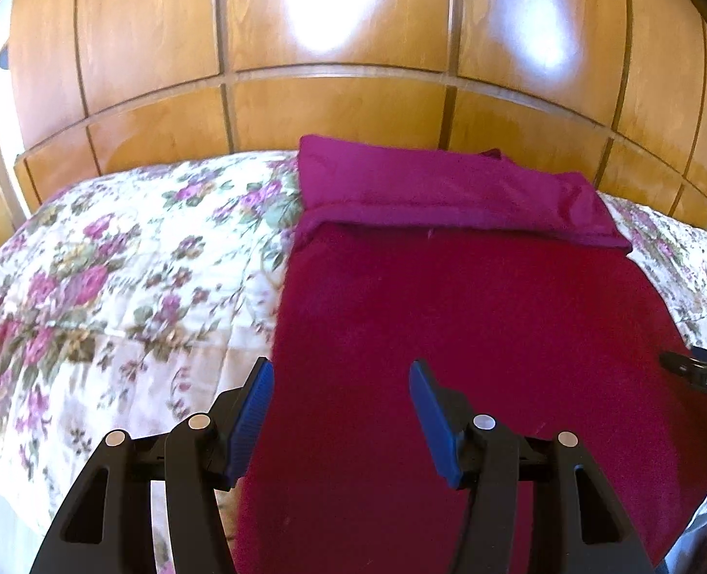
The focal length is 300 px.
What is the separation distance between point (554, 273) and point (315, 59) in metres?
0.434

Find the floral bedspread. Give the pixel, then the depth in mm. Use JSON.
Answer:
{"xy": [100, 286], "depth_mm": 199}

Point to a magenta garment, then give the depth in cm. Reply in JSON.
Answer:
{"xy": [464, 315], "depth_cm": 18.6}

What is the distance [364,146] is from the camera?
0.312m

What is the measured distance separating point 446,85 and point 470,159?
0.183 m

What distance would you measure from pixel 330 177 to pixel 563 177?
0.325 m

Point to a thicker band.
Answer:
(440, 194)

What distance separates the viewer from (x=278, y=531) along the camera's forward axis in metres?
0.095

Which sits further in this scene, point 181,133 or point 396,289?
point 181,133

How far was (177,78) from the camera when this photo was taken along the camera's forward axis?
13.99 inches

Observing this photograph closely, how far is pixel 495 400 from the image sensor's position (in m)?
0.145

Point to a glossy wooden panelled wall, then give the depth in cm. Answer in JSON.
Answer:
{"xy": [343, 63], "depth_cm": 36.3}

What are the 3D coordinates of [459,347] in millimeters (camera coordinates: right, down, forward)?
(64, 36, 168)

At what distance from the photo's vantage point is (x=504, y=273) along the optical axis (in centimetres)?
21.4

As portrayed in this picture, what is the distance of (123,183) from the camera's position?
1.158 feet

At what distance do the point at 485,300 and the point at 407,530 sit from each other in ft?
0.505

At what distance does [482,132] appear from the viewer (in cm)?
42.5

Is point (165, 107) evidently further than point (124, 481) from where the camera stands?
Yes

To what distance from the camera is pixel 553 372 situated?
0.512ft

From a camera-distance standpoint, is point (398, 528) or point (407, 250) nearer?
point (398, 528)

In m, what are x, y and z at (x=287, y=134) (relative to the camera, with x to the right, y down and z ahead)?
(-0.110, -0.258, 0.447)
